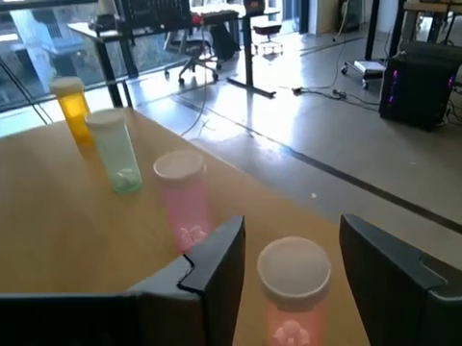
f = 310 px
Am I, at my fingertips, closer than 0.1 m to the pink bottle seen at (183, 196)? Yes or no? Yes
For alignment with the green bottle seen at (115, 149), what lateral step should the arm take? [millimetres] I'd say 123 mm left.
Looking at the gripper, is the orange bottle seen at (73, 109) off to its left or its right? left
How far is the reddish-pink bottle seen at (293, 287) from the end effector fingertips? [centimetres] I'd put it at 2.0 cm.
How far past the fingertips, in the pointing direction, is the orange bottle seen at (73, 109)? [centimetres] 20.2 cm or so.
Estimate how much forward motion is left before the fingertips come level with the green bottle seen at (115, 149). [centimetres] Roughly 12.3 cm.
